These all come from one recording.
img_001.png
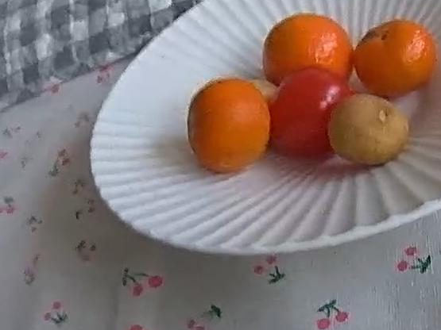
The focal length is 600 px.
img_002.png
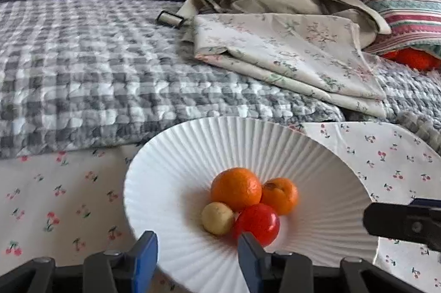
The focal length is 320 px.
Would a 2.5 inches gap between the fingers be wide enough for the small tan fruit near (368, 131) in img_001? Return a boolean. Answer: True
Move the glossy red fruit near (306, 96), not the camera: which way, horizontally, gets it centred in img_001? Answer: left
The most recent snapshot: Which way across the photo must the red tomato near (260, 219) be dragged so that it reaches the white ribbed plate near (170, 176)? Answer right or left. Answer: left
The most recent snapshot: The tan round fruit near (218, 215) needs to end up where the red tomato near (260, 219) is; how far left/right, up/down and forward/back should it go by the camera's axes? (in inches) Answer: right: 1.3, down: 0.1 and back: 0.2
